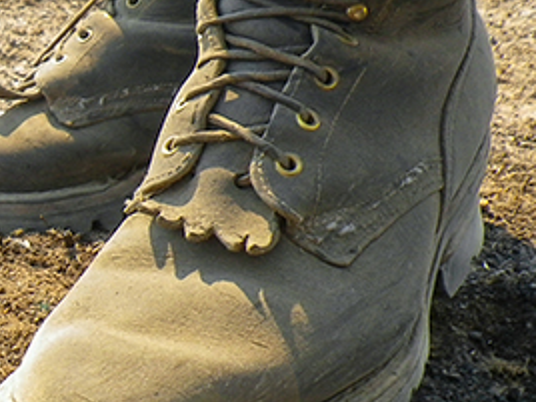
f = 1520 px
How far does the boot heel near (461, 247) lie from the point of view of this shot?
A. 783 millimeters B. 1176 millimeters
A.
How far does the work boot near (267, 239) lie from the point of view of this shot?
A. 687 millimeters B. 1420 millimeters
A.
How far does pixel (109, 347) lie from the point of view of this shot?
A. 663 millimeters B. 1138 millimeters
A.
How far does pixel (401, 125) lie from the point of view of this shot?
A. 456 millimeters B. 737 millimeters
B.
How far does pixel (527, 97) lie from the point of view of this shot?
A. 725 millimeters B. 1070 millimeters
B.
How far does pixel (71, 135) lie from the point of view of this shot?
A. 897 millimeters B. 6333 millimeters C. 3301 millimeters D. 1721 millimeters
A.
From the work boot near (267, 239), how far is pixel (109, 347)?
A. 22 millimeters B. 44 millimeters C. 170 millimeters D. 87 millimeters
D.
